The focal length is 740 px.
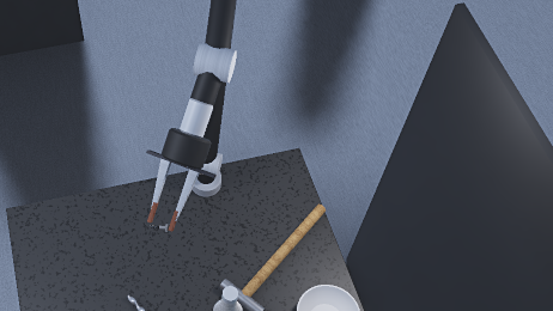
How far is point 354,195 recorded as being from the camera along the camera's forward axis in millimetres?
2770

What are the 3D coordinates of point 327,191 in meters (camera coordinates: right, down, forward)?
(0.187, 0.136, 2.766)

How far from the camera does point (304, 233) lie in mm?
1718

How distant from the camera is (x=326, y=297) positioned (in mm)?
1639

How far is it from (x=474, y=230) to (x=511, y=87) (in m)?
0.371

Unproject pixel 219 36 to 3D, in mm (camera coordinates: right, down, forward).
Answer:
(-97, -203, 1264)

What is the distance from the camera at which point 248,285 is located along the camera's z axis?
162.3 cm

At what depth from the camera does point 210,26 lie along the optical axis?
1274 millimetres

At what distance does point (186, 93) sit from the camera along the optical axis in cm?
295.9

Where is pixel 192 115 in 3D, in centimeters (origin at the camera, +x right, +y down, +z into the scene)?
(-14.5, -6.9, 126.1)

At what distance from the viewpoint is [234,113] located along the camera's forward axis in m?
2.929

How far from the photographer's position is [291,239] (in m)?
1.698

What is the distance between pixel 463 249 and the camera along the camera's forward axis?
5.856ft
